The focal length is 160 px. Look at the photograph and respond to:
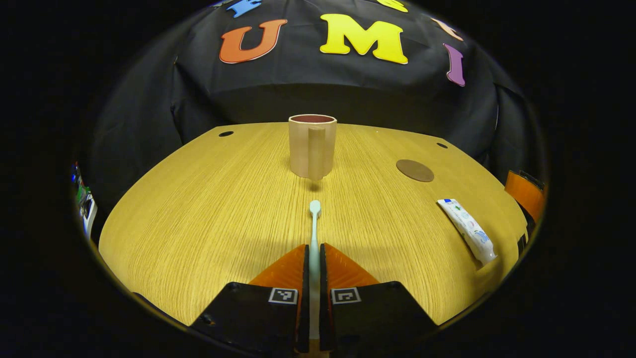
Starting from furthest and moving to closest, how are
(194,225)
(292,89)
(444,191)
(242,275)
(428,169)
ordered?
1. (292,89)
2. (428,169)
3. (444,191)
4. (194,225)
5. (242,275)

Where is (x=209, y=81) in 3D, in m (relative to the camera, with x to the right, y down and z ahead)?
(-0.422, -0.452, 0.394)

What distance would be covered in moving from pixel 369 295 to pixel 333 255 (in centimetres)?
6.4

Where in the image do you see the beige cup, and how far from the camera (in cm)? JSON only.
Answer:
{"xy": [312, 145], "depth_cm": 18.8}

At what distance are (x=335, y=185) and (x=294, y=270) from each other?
0.520 feet

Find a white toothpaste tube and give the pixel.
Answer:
(468, 229)

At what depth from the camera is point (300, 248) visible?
0.130m

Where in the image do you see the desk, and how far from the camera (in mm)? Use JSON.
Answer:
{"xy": [208, 209], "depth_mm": 175}

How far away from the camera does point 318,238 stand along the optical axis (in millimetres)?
156

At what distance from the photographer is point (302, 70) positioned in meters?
0.417

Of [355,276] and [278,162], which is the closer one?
[355,276]

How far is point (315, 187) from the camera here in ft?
0.746

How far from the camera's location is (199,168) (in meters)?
0.256

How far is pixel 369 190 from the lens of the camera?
0.225 m

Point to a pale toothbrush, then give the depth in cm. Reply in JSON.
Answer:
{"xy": [314, 223], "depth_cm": 16.0}

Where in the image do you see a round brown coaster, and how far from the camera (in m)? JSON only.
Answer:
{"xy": [415, 170], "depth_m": 0.278}

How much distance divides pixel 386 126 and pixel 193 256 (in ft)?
2.253

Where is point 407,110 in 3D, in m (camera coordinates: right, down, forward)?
(0.358, -0.321, 0.492)

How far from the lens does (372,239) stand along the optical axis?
155 mm

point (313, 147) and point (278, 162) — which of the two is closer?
point (313, 147)

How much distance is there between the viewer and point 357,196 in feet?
0.700

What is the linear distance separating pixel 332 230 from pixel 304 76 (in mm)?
542
